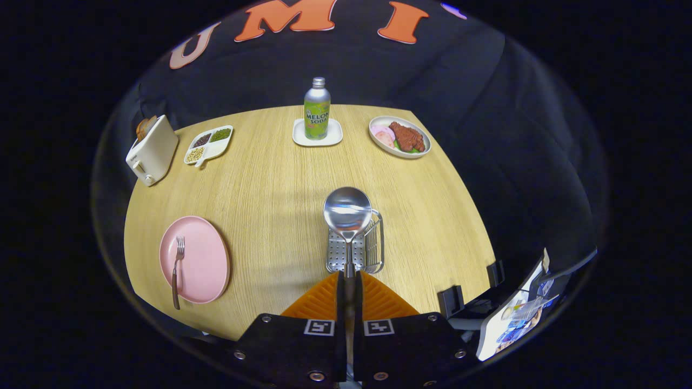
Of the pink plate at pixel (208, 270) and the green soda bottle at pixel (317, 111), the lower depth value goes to the pink plate.
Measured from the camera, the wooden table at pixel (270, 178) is 37.9 cm away.
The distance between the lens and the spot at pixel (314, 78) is 29.5 cm.
